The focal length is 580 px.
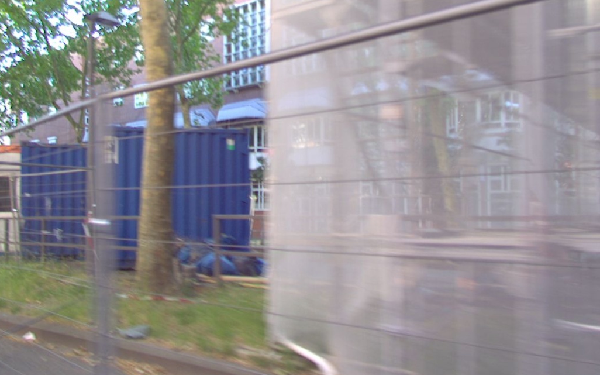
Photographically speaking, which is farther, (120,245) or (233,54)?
(120,245)

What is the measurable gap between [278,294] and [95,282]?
2.69 meters

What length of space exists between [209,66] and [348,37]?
44 cm

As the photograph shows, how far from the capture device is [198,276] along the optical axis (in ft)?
30.2

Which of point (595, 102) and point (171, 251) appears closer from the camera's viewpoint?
point (595, 102)

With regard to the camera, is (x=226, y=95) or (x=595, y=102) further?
(x=595, y=102)

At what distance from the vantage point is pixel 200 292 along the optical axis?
8.65m

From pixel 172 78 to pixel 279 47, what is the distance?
467 mm

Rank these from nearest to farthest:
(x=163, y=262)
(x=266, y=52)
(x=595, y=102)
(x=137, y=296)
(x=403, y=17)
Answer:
(x=403, y=17) < (x=266, y=52) < (x=595, y=102) < (x=163, y=262) < (x=137, y=296)

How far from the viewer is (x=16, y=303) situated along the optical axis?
8.76 m

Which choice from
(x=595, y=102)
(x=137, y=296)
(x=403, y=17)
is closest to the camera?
(x=403, y=17)

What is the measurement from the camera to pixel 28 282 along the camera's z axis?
9488mm

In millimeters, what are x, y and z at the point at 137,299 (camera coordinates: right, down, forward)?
(-2549, 1704, 8960)

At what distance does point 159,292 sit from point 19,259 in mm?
5832

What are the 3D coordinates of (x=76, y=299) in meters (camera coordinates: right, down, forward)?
(-3.52, 1.72, 8.97)

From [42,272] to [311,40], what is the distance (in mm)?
10574

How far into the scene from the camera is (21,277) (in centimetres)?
1021

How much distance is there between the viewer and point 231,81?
66.2 inches

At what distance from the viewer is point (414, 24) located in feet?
4.40

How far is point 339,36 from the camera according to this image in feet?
4.76

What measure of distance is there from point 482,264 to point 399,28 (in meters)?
1.82

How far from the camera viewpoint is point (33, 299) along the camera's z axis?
30.1 ft

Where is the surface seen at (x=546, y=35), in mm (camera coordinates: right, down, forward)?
(1318, -790, 3244)
